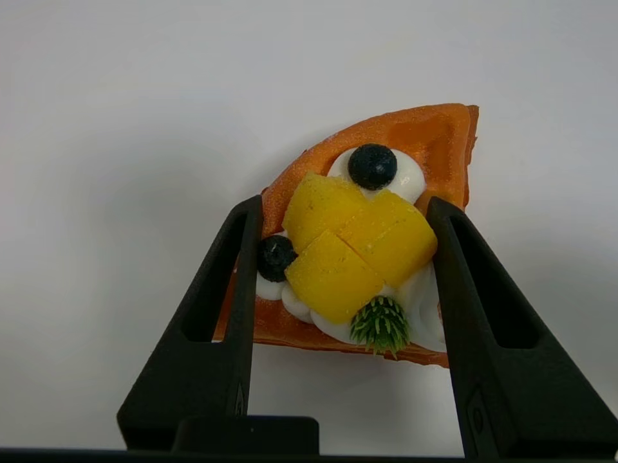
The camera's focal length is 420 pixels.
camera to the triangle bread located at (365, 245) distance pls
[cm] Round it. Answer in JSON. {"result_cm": 12}
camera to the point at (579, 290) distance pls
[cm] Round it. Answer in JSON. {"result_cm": 15}
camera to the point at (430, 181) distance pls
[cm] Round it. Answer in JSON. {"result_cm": 15}
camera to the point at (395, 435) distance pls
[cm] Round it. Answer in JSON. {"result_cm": 15}
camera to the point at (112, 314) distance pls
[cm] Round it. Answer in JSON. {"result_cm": 17}
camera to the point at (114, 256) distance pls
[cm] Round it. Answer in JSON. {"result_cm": 17}
